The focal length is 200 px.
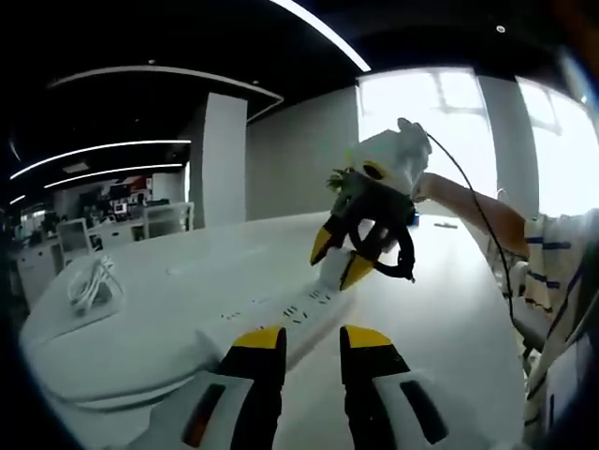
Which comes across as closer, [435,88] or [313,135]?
[435,88]

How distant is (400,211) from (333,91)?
9.580ft

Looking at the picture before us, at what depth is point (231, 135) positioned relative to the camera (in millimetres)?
2530

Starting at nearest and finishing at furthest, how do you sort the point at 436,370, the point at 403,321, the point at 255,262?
the point at 436,370 < the point at 403,321 < the point at 255,262

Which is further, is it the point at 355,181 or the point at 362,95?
the point at 362,95

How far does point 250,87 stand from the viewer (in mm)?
2181

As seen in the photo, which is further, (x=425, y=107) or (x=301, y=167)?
(x=301, y=167)

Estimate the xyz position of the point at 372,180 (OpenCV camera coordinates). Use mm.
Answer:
(79, -65, 228)

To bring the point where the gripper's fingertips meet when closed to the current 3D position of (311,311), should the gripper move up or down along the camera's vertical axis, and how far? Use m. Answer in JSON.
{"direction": "down", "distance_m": 0.035}

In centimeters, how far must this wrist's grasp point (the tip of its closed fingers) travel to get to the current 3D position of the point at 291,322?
7.4

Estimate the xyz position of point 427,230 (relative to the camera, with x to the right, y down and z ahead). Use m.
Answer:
(0.538, -0.014, 0.774)

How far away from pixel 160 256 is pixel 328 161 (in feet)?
8.165

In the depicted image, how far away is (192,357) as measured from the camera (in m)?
0.139

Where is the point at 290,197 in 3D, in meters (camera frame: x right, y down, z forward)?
(-0.268, -0.567, 3.097)

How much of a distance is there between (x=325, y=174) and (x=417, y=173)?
101.99 inches

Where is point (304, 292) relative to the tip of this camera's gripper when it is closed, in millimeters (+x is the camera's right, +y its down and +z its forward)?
(-1, 21, 111)

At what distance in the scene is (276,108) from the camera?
2.963 meters

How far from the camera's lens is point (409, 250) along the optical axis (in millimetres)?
201

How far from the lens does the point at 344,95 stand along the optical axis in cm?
223.0

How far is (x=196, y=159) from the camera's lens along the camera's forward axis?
240.4cm

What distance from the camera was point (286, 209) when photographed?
10.439 feet

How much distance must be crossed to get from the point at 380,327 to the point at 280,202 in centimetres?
314.9

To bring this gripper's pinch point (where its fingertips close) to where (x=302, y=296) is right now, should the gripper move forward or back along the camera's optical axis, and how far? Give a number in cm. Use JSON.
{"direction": "forward", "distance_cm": 10.1}

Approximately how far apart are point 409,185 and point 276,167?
3.230m

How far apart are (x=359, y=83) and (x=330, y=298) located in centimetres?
285.9

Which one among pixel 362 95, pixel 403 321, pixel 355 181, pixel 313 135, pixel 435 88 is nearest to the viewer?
pixel 403 321

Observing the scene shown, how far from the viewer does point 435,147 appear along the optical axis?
1.676m
